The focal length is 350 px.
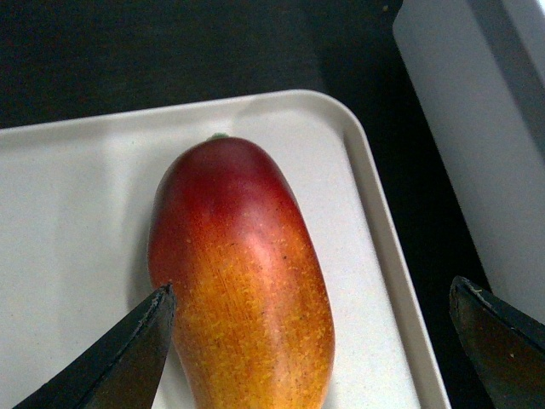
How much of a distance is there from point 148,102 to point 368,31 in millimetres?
139

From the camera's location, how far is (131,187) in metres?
0.169

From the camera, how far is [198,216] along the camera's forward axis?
11.0cm

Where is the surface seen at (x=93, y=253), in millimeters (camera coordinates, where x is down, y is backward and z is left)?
(19, -159, 88)

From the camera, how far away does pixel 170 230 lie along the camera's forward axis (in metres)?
0.115

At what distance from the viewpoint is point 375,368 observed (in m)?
0.151

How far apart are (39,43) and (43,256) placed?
0.126 metres

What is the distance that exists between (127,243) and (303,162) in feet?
0.313

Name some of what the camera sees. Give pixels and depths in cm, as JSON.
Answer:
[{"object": "mango", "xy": [243, 282], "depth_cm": 10.5}]

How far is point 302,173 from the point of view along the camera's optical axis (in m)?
0.177

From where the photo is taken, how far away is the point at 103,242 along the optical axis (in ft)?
0.526

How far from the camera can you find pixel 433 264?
167 mm

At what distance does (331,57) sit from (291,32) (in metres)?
0.030

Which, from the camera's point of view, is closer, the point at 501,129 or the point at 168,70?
the point at 501,129

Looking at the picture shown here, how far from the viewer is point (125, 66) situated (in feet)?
0.633

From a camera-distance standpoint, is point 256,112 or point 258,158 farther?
point 256,112

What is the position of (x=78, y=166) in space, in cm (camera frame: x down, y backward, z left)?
(-2.3, -17.0, 10.2)

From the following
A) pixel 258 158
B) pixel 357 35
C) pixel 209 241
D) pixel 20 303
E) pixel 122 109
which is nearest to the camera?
pixel 209 241
